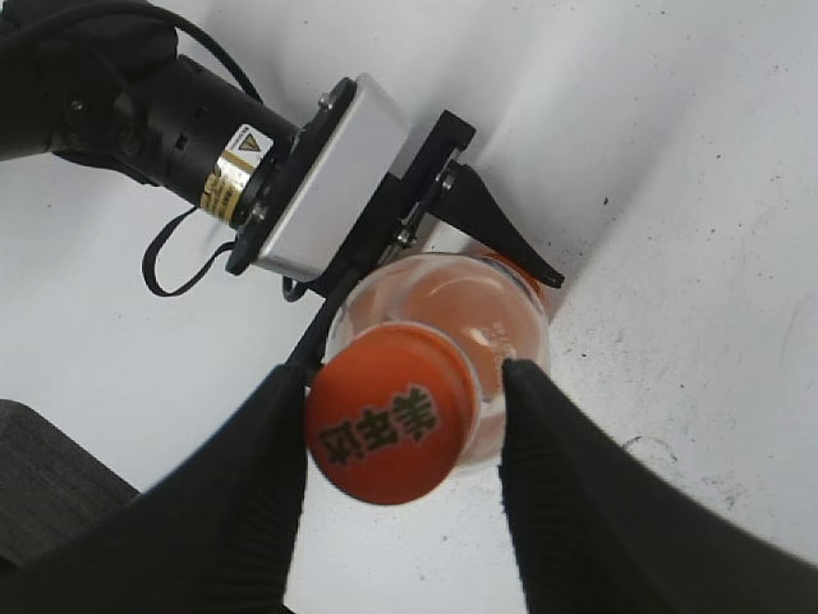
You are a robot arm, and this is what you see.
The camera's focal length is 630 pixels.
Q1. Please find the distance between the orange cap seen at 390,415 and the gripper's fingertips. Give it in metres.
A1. approximately 0.017 m

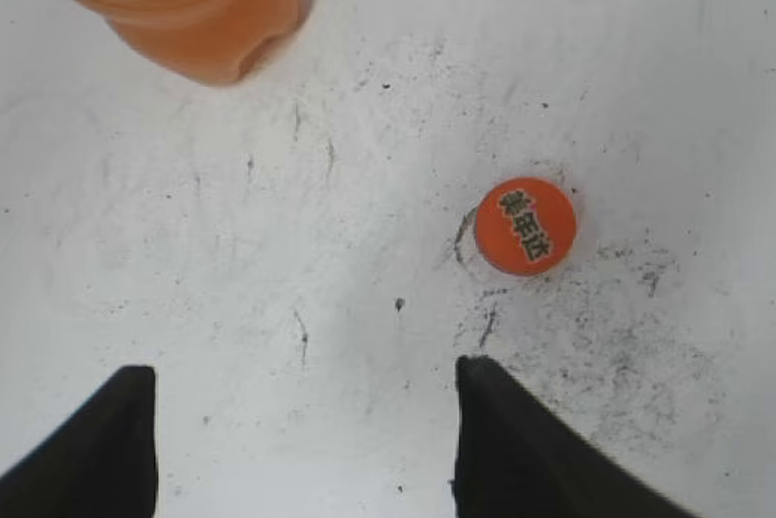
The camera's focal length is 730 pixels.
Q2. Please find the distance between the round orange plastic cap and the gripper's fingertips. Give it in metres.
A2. approximately 0.121 m

